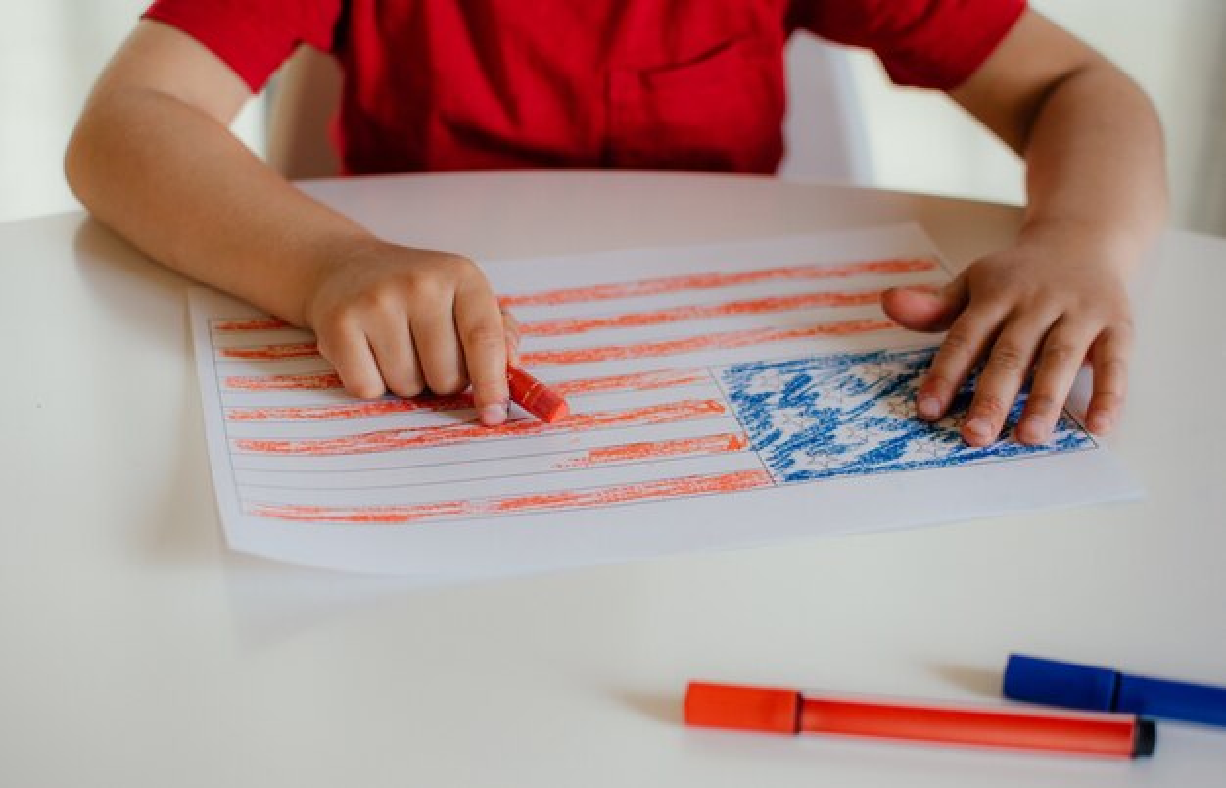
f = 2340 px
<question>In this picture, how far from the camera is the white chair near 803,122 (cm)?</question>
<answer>around 118.0 centimetres</answer>
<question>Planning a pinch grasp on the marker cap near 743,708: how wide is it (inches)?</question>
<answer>around 0.4 inches</answer>
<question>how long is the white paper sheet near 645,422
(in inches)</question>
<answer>around 10.6 inches</answer>
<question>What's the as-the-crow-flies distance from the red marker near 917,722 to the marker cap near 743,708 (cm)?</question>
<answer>around 4.5 centimetres</answer>
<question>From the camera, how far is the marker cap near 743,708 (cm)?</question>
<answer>around 61.0 centimetres</answer>
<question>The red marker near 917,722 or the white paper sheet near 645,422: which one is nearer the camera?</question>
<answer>the red marker</answer>
